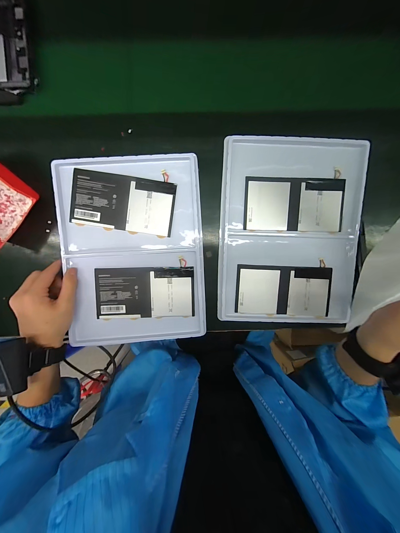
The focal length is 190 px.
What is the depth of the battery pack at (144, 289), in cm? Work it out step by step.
Edges: (95, 294), (194, 291)
True size ≈ 17.7 cm
Size in the image = sqrt((194 - 95)^2 + (294 - 291)^2) = 99 px
Depth = focal length * true size / size in the image = 190 * 17.7 / 99 = 34.0 cm
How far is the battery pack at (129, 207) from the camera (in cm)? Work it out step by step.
Edges: (70, 196), (173, 211)
True size ≈ 17.9 cm
Size in the image = sqrt((173 - 70)^2 + (211 - 196)^2) = 104 px
Depth = focal length * true size / size in the image = 190 * 17.9 / 104 = 32.7 cm
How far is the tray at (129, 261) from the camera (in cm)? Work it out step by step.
Edges: (131, 155), (130, 342)
True size ≈ 33.2 cm
Size in the image = sqrt((131 - 130)^2 + (342 - 155)^2) = 187 px
Depth = focal length * true size / size in the image = 190 * 33.2 / 187 = 33.7 cm
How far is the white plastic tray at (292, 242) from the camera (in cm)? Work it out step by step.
Edges: (292, 137), (292, 323)
True size ≈ 33.4 cm
Size in the image = 323 - 137 = 186 px
Depth = focal length * true size / size in the image = 190 * 33.4 / 186 = 34.1 cm
